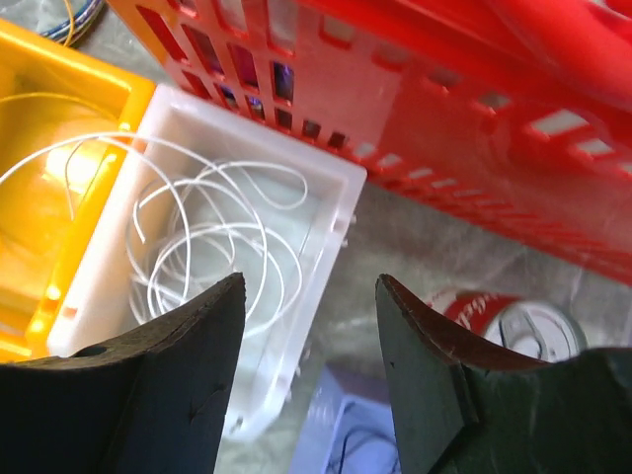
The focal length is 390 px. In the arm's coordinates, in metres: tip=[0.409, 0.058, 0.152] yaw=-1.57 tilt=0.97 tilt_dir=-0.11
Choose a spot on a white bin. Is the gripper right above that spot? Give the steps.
White bin: at (348, 176)
Spot straight below the gripper: (295, 277)
Gap right in the image ≈ 0.028 m
Gap up in the image ≈ 0.056 m
Image right, in the arm's axes = (cos(yaw), sin(yaw)) = (cos(-1.57), sin(-1.57)) = (0.001, -1.000)
Image up, in the arm's axes = (-sin(yaw), cos(yaw)) = (1.000, 0.001)
Move = gap right × image right + gap up × image up = 0.028 × (0.001, -1.000) + 0.056 × (1.000, 0.001) = (0.056, -0.028) m
New position = tip + move = (0.409, 0.058) + (0.056, -0.028) = (0.465, 0.030) m
Distance to move = √(0.056² + (-0.028)²) = 0.063 m
Lined up (within 0.02 m)? 0.063 ≥ 0.02, so no
